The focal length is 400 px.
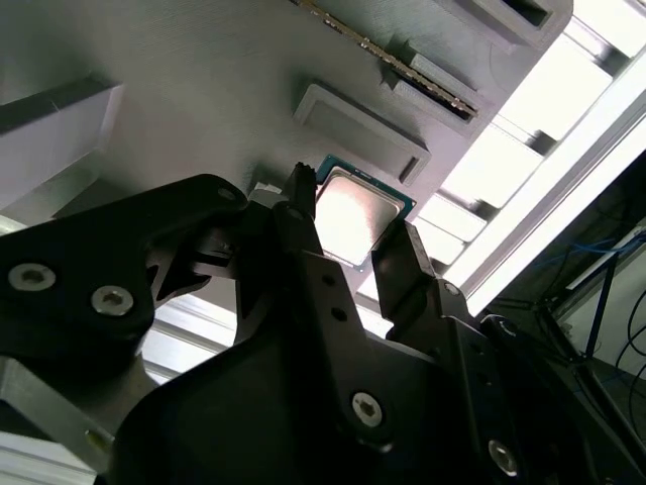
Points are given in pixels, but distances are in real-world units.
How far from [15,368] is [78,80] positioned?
14.5 cm

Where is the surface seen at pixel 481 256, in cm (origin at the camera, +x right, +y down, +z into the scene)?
(8.7, 0.9, 21.6)

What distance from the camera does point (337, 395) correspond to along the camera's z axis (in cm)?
6.4

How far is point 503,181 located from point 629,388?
1599 mm

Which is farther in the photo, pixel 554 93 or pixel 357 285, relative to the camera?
pixel 357 285

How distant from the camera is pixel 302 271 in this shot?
90 millimetres

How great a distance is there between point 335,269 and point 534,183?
0.143 meters

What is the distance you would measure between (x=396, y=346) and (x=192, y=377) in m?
0.047

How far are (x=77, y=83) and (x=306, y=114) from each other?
89 mm

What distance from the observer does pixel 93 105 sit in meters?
0.153

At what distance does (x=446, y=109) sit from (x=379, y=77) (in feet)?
0.110

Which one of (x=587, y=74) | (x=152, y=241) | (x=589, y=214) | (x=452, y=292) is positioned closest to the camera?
(x=152, y=241)

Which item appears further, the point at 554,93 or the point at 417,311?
the point at 554,93

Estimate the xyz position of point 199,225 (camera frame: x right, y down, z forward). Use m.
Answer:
(-0.031, -0.003, 0.100)

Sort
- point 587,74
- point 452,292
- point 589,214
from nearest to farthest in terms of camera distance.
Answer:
point 452,292
point 587,74
point 589,214

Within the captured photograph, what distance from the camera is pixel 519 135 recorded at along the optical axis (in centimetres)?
18.1

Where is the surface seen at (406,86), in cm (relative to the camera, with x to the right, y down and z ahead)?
(3.0, -5.4, 14.1)

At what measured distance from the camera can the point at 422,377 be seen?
0.280ft

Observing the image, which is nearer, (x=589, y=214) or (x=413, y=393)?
(x=413, y=393)

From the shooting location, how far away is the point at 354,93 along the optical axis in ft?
0.542

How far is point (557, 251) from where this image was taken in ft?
3.931

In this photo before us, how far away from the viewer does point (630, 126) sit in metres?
0.177

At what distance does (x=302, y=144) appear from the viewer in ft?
0.581
